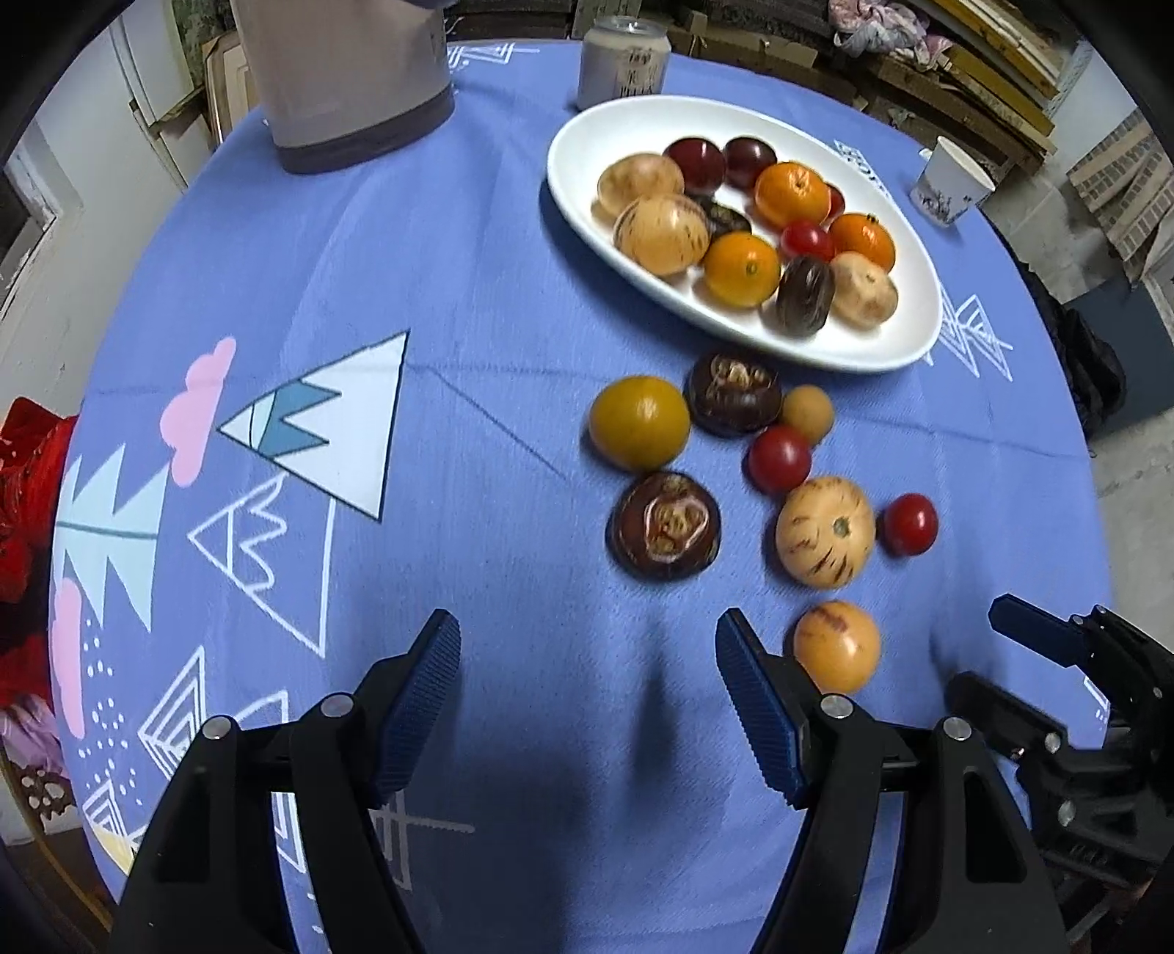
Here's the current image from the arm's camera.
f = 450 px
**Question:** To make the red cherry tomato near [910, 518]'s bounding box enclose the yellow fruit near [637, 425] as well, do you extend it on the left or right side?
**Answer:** Left

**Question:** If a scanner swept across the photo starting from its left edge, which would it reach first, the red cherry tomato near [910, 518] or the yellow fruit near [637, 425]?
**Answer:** The yellow fruit

